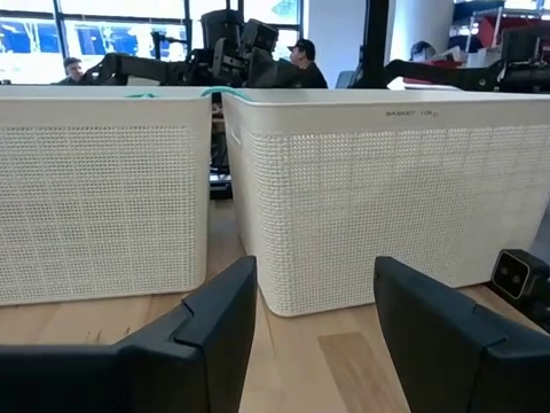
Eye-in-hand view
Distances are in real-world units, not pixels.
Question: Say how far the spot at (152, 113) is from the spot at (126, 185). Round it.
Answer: 3 inches.

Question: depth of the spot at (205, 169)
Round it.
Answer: 14 inches.

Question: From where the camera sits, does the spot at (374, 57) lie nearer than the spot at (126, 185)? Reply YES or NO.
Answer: NO.

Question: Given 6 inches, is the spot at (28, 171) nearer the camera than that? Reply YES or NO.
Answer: NO.

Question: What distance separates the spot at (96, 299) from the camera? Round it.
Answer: 15 inches.

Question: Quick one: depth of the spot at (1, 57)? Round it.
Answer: 136 inches.

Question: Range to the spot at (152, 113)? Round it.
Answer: 13 inches.

